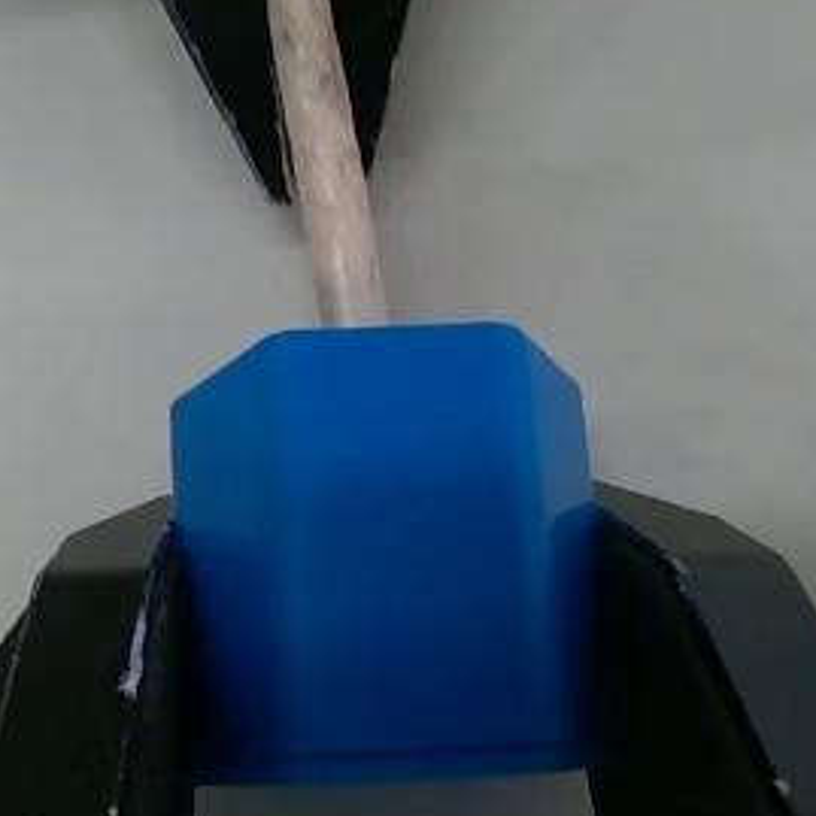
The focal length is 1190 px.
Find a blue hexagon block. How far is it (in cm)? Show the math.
Location: (380, 480)
Edge pixels: (375, 328), (395, 773)
Apparent size = √((395 - 375)² + (773 - 328)²) = 445 px
Physical size ≈ 2.9 cm
Distance = focal length × physical size / apparent size = 1190 × 2.9 / 445 = 7.8 cm
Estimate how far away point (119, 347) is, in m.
0.105
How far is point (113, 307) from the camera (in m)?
0.106
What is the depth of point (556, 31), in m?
0.110
